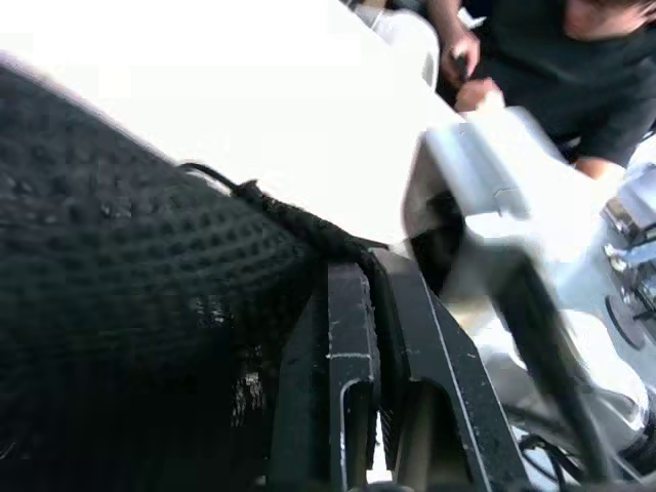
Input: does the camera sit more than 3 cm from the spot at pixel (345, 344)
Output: yes
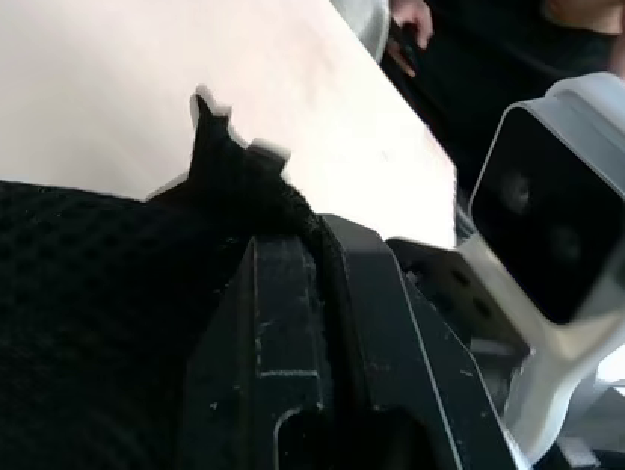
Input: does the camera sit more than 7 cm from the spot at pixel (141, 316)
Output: yes
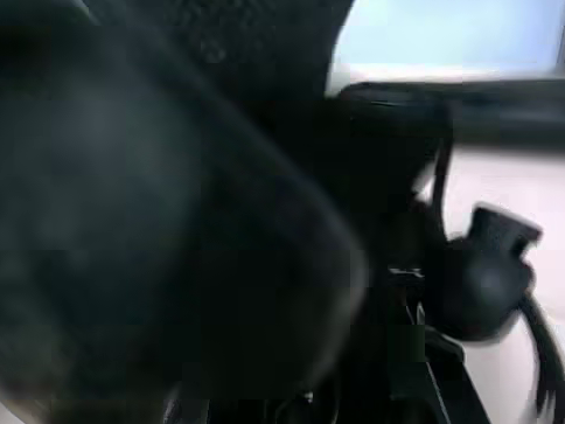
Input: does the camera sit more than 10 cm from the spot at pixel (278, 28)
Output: no
